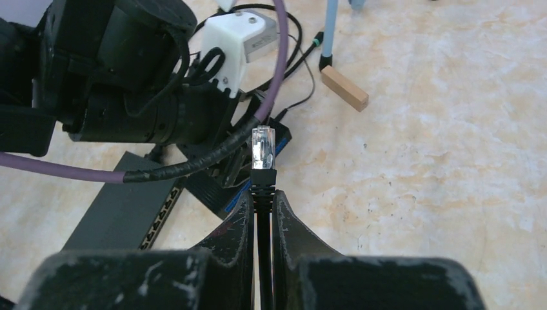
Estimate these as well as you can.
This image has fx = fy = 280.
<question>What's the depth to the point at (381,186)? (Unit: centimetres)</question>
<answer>32.7 cm or so.</answer>
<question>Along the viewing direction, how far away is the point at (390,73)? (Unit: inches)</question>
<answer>About 15.4 in.</answer>
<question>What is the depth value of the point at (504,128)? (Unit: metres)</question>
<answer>It's about 0.327 m away.</answer>
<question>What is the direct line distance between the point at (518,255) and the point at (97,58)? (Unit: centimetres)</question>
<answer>Around 39.4 cm, point to point.</answer>
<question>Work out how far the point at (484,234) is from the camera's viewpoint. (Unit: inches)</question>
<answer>I'd estimate 11.2 in.</answer>
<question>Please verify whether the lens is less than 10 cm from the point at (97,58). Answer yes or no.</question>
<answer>No.</answer>
